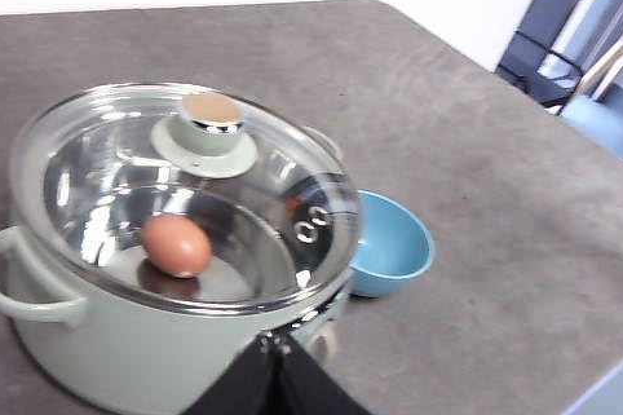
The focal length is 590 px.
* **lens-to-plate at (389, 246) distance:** 58 cm.
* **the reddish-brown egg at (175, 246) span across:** 6 cm.
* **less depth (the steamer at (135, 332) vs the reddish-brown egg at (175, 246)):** The steamer.
